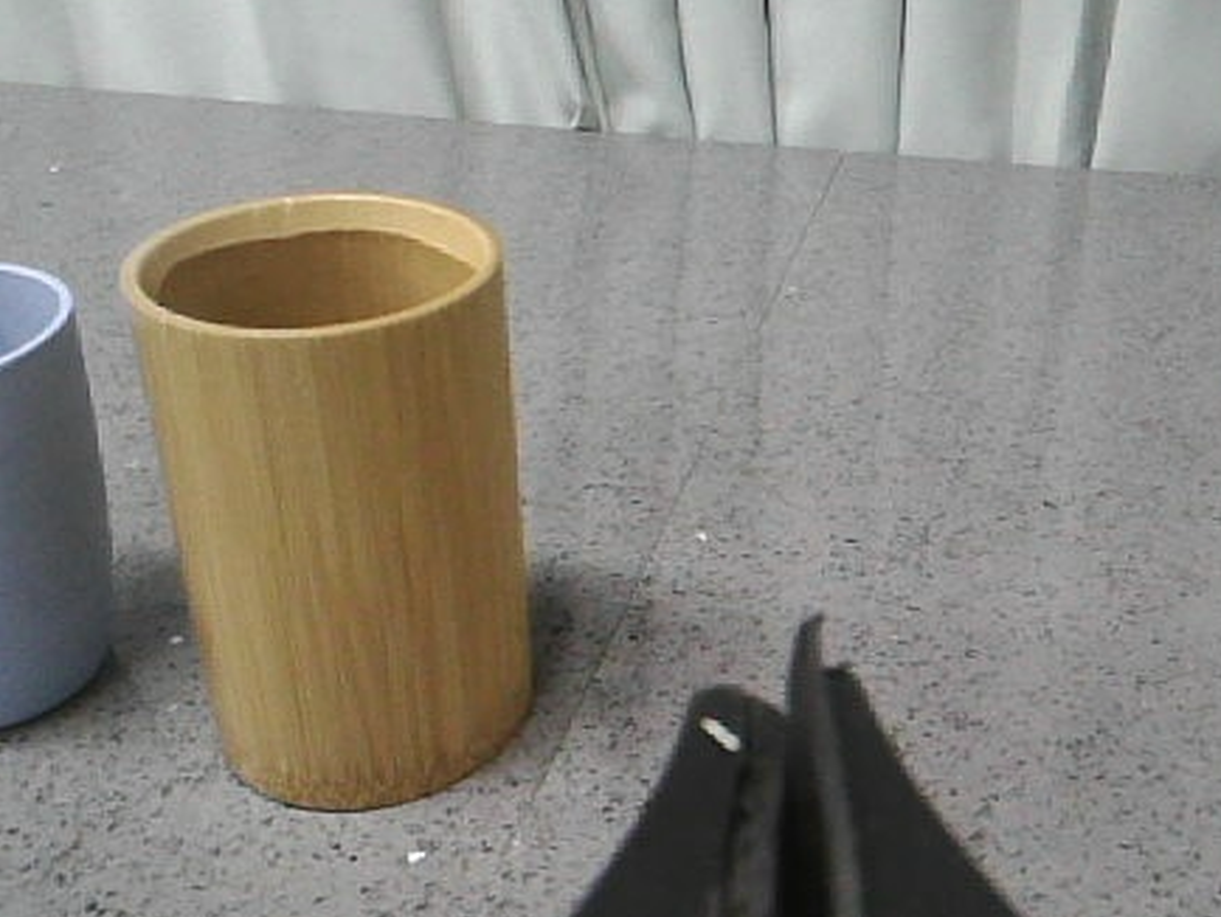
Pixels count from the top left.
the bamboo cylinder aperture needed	0.076 meters.
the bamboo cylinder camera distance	0.320 meters.
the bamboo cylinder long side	0.150 meters.
